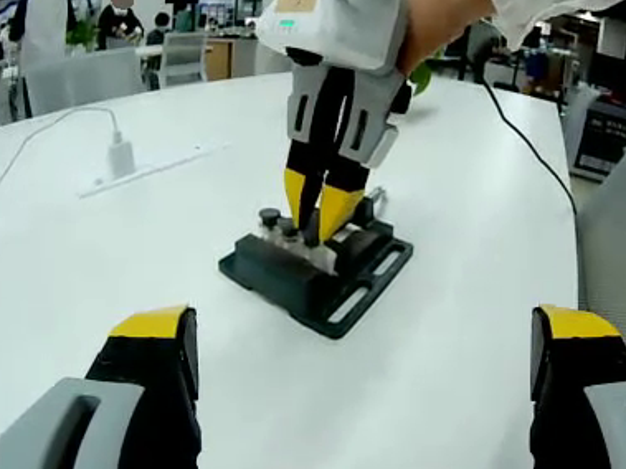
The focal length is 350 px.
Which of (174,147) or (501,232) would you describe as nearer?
(501,232)

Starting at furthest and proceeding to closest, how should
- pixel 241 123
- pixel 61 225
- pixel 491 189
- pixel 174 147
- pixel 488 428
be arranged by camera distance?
1. pixel 241 123
2. pixel 174 147
3. pixel 491 189
4. pixel 61 225
5. pixel 488 428

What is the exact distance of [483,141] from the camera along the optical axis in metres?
0.742

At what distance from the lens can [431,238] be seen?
38.5 centimetres

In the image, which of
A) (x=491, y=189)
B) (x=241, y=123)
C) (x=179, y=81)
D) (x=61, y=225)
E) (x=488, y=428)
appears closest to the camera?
(x=488, y=428)

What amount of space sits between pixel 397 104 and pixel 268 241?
153mm

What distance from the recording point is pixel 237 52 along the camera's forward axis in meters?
4.457

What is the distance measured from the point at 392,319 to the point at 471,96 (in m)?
1.411

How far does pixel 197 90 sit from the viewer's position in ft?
3.492

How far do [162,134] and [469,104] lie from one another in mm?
1084

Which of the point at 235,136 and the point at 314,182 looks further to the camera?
the point at 235,136

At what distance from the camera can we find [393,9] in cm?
15.7

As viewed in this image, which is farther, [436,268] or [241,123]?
[241,123]

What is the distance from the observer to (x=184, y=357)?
92mm

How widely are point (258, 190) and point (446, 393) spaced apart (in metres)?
0.347

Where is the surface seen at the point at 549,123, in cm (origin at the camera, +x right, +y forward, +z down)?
(83.2, 98.1, -36.3)

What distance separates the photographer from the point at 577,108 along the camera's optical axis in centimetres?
127.3

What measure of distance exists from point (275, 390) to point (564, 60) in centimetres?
488.0

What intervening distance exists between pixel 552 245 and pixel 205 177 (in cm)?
48.5

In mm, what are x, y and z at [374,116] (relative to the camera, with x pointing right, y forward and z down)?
(37, 205, -73)

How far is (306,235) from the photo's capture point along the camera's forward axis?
27.2cm

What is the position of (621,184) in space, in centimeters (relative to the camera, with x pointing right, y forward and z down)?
(41.0, 33.0, -4.4)

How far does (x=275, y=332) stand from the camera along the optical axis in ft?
0.871
